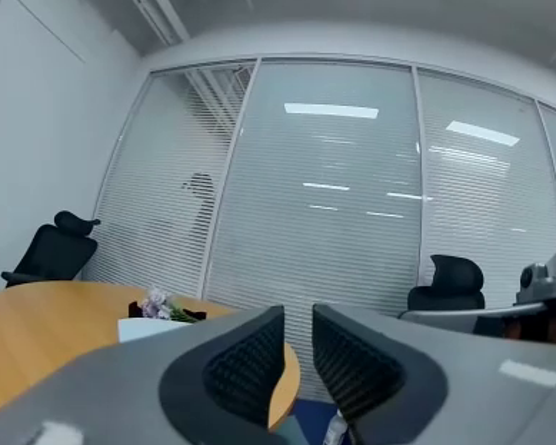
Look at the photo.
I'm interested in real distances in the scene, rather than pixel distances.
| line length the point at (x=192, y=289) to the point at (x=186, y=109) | 123 cm. |
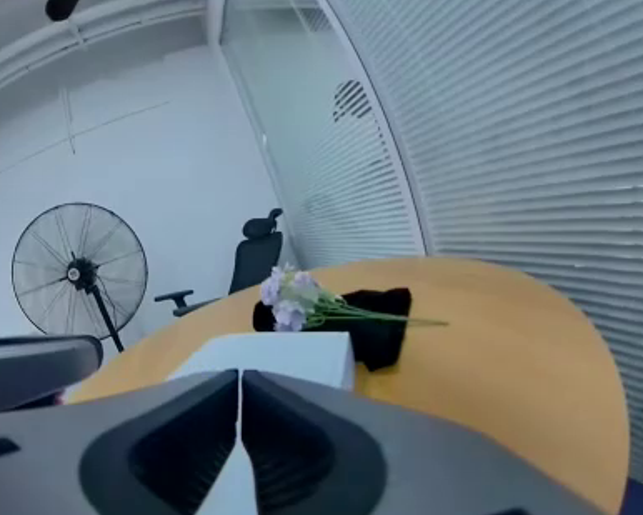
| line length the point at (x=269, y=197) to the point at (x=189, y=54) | 145 cm. |
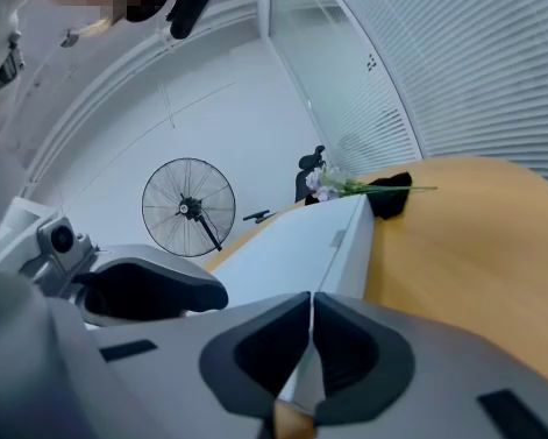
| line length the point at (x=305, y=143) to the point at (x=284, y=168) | 34 cm. |
